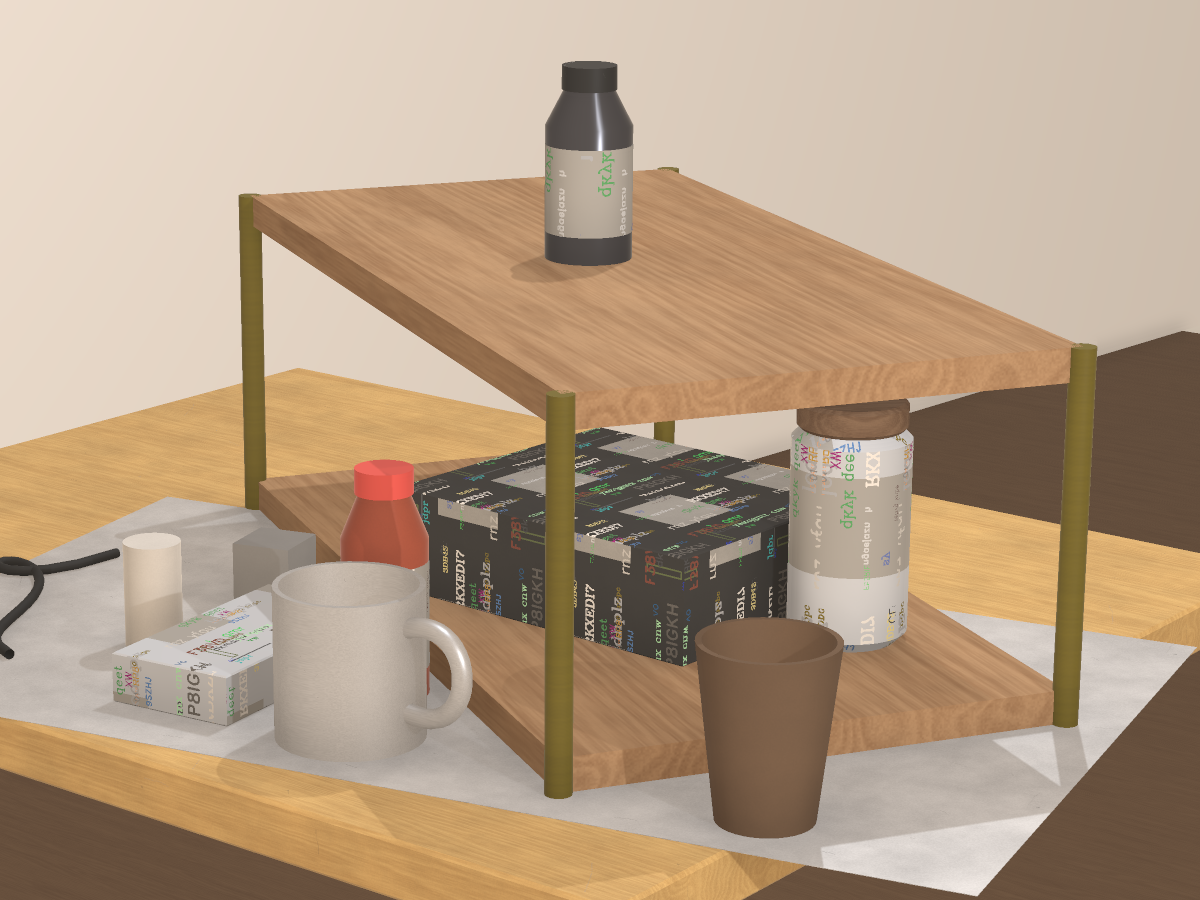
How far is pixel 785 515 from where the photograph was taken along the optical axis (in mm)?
1672

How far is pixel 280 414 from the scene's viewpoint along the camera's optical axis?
7.101 ft

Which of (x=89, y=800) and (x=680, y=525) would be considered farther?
(x=89, y=800)

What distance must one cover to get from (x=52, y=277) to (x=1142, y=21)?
2640 mm

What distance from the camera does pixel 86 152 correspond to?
13.905ft

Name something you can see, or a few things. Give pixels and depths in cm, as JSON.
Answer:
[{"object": "block", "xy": [269, 557], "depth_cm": 174.9}]

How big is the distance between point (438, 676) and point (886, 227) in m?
4.039

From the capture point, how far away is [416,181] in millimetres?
4712

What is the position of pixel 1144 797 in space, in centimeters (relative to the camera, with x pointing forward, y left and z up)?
(394.0, -67.6, -43.1)

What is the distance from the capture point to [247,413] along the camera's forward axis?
1.926 metres

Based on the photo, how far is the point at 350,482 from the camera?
193.7 centimetres

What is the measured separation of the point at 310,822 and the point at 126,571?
26.1 cm

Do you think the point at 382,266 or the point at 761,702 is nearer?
the point at 761,702

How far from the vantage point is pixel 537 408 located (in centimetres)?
146.9

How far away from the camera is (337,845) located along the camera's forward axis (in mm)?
1458

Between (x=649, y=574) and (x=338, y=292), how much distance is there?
3062 millimetres

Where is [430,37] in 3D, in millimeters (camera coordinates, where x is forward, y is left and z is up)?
(4678, 250, 608)

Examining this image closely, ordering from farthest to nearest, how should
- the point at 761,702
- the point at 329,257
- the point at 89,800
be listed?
1. the point at 89,800
2. the point at 329,257
3. the point at 761,702
